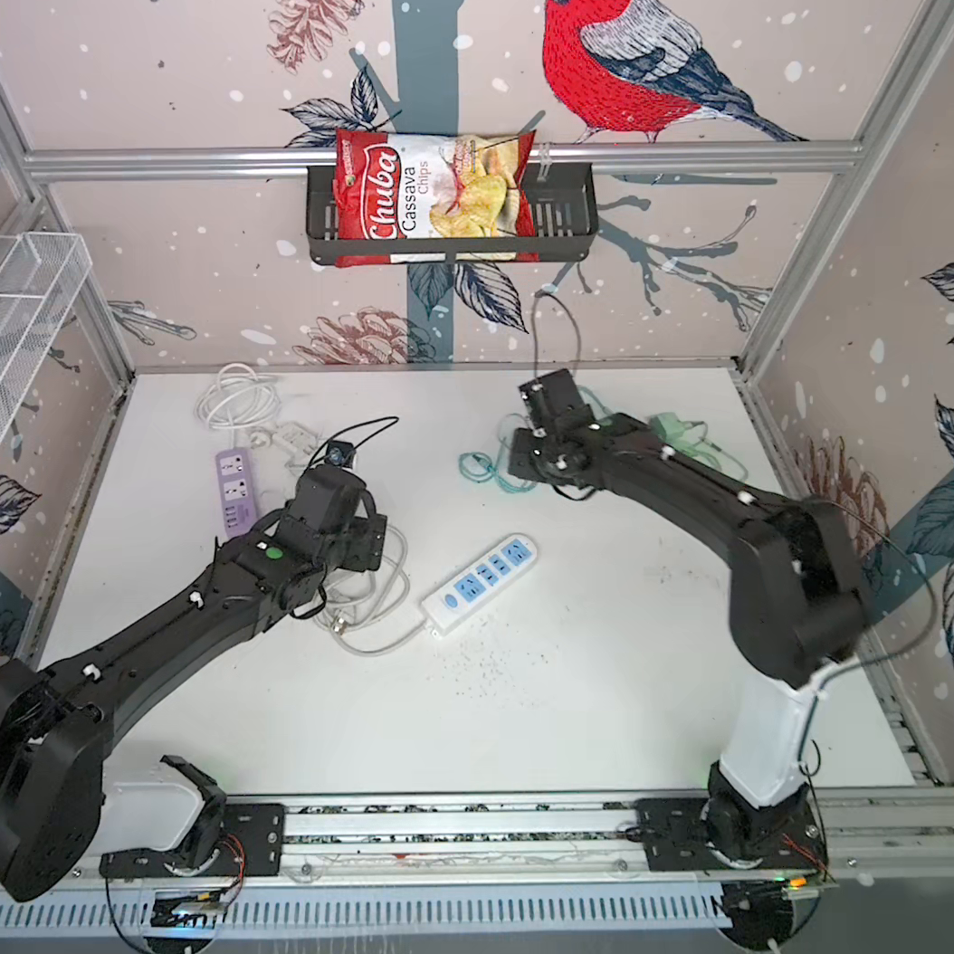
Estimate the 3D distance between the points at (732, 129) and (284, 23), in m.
0.651
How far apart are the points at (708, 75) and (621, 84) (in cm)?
11.6
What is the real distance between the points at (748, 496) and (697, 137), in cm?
64.9
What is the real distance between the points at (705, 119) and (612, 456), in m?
0.598
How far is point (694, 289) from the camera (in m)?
1.178
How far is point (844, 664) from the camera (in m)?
0.540
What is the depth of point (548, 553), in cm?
98.2
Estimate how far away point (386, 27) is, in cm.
86.5
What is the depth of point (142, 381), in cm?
124.4
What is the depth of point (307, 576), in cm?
61.4
